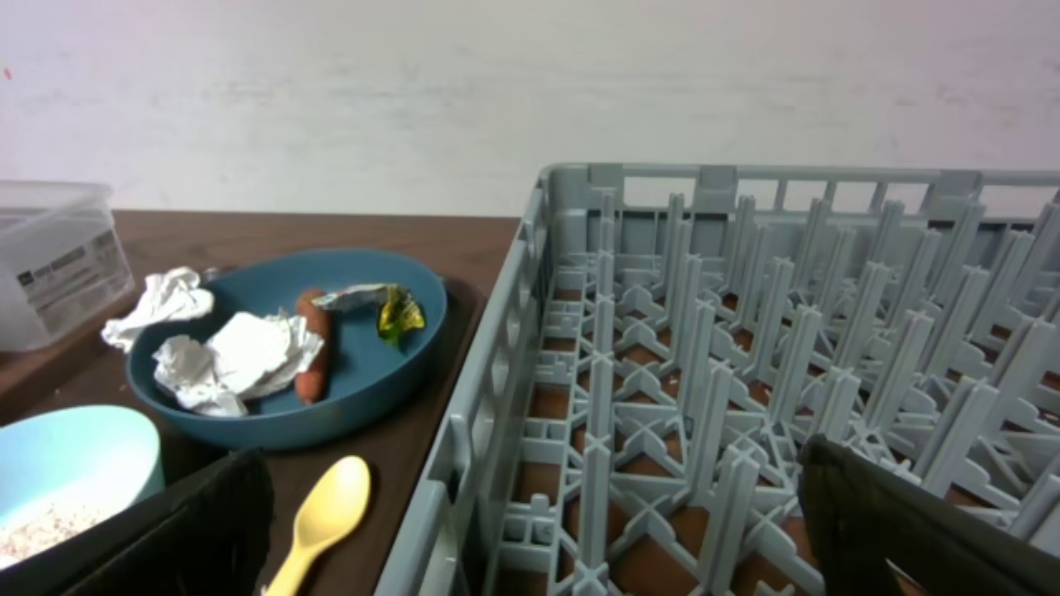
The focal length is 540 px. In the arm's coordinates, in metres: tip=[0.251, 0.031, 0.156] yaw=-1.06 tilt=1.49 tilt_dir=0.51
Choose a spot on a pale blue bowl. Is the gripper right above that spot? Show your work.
Pale blue bowl: pixel (78, 452)
Where the gripper would land: below the image
Gap right in the image ≈ -0.250 m
Gap up in the image ≈ 0.143 m
Image right, in the arm's axes = (cos(yaw), sin(yaw)) = (cos(-1.06), sin(-1.06)) = (0.489, -0.872)
Image up, in the arm's axes = (-sin(yaw), cos(yaw)) = (0.872, 0.489)
Move = gap right × image right + gap up × image up = -0.250 × (0.489, -0.872) + 0.143 × (0.872, 0.489) = (0.002, 0.288) m
Target = tip + move = (0.251, 0.031) + (0.002, 0.288) = (0.253, 0.319) m
Length of the move = √(0.002² + 0.288²) = 0.288 m
Lined up (within 0.02 m)? 0.288 ≥ 0.02, so no
